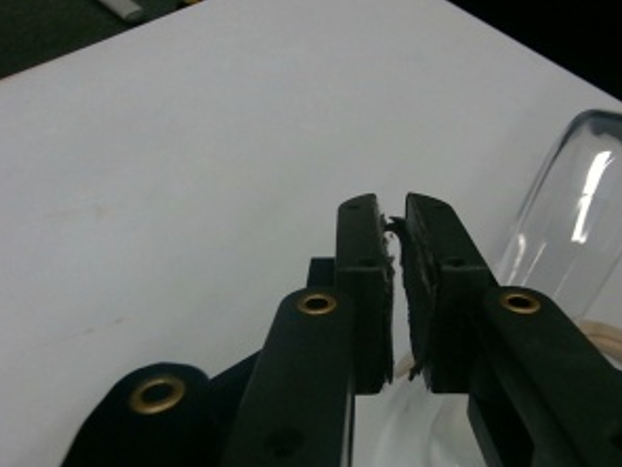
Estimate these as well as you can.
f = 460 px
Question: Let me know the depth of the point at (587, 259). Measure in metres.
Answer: about 0.317 metres

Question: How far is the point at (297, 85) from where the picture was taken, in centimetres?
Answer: about 37.9 centimetres

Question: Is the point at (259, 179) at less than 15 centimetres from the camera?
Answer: no

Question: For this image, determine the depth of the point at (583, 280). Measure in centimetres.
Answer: about 30.8 centimetres

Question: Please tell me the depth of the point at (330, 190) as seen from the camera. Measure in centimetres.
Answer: about 31.9 centimetres

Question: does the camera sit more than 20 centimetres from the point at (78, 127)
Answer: yes

